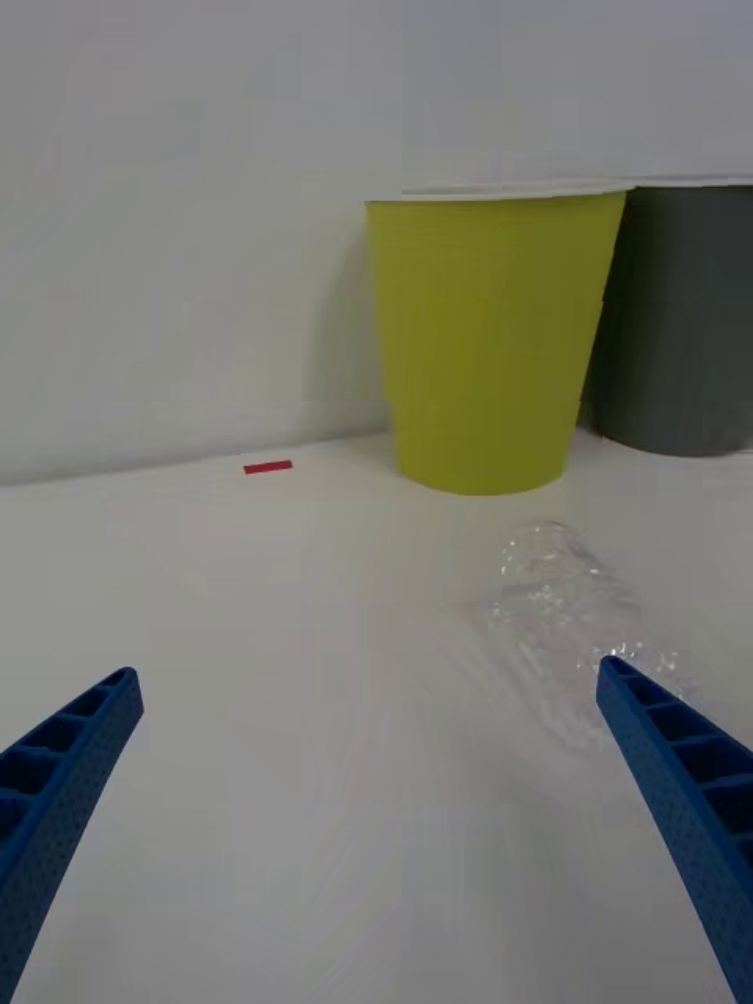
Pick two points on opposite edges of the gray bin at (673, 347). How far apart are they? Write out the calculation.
Physical size ≈ 22.8 cm
Edge pixels: (669, 189), (669, 454)
Apparent size = 454 - 189 = 265 px
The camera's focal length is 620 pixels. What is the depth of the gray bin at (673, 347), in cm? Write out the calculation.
Distance = focal length * physical size / apparent size = 620 * 22.8 / 265 = 53.3 cm
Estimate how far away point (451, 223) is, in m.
0.407
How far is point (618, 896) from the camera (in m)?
0.231
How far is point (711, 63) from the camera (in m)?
0.579
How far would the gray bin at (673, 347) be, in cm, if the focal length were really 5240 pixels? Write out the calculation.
Distance = focal length * physical size / apparent size = 5240 * 22.8 / 265 = 450.8 cm
